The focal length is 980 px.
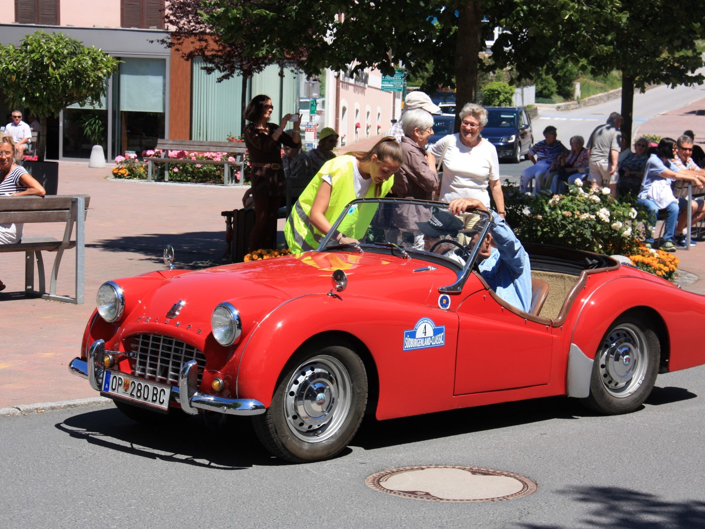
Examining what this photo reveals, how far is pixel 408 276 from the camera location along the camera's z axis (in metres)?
5.71

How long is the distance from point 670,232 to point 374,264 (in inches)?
396

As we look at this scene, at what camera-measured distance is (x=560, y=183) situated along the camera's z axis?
1846 centimetres

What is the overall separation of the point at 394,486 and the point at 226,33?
883 centimetres

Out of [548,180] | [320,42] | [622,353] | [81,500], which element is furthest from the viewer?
[548,180]

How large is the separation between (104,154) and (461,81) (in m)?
23.5

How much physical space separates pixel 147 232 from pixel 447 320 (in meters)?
10.6

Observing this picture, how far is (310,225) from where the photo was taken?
7208 millimetres

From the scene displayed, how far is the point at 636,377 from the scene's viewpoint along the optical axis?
666 cm

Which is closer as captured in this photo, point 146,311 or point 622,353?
point 146,311

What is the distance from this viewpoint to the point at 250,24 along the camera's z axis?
12.5 metres

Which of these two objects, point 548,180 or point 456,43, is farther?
point 548,180

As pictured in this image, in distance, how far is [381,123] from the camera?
2370 inches

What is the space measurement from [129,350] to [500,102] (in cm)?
6069

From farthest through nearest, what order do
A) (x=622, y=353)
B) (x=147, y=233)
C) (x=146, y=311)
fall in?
1. (x=147, y=233)
2. (x=622, y=353)
3. (x=146, y=311)

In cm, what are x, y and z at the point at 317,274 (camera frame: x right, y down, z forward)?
(-20, 6, 562)

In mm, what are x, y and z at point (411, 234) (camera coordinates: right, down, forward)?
(374, -192, 6230)

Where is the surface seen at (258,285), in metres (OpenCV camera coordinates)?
(-0.51, 0.12, 5.32)

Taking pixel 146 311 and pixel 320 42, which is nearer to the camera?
pixel 146 311

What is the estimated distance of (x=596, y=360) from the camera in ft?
20.9

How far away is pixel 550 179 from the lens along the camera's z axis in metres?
19.1

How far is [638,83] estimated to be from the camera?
2339 centimetres

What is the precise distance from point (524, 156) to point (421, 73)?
2030 cm
